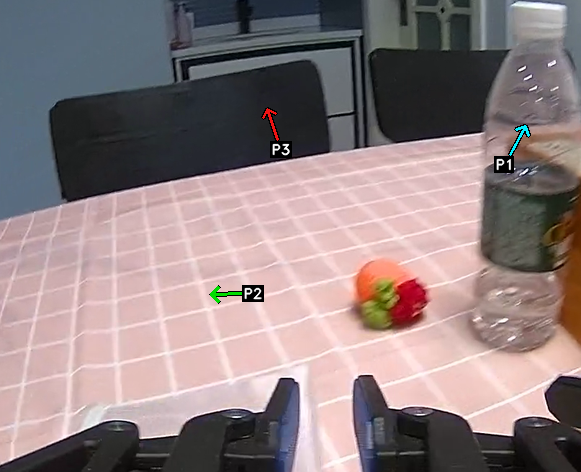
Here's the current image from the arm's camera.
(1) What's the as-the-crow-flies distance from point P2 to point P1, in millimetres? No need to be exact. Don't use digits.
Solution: Two hundred eighty-three millimetres.
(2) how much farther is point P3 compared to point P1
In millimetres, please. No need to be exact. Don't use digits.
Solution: Five hundred eight millimetres.
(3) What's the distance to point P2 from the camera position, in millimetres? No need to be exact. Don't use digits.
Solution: Four hundred forty-nine millimetres.
